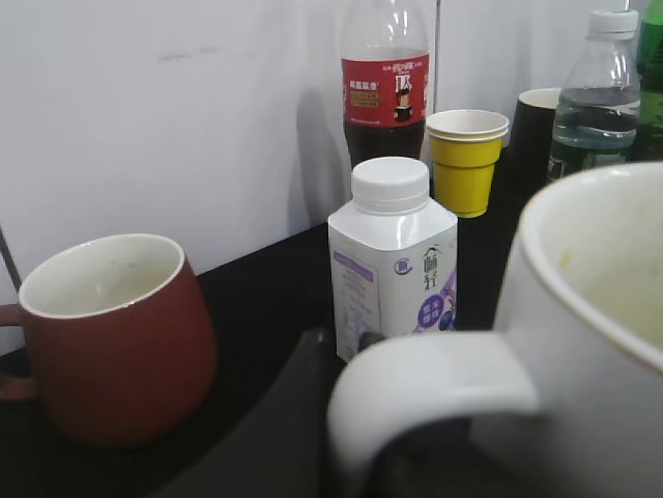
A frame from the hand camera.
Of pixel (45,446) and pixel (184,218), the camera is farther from pixel (184,218).
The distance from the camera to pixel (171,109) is 35 cm.
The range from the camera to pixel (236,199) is 41 cm.
